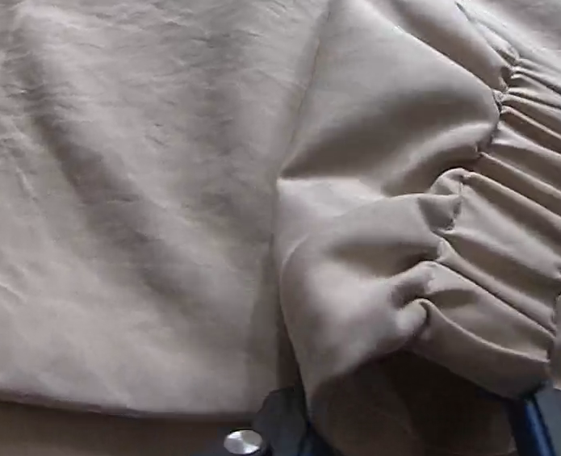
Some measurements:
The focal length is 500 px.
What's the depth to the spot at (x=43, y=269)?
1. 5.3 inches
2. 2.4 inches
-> 1.
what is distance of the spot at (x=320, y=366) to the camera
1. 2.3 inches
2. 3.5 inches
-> 2.
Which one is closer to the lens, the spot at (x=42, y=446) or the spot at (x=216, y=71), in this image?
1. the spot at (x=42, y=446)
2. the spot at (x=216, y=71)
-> 1.
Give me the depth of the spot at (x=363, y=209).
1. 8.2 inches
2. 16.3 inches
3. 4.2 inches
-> 3.
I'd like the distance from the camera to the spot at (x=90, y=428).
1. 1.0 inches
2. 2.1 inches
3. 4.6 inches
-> 3.
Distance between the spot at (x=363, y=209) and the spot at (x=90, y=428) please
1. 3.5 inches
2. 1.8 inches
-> 1.
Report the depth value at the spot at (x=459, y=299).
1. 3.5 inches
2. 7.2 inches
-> 1.
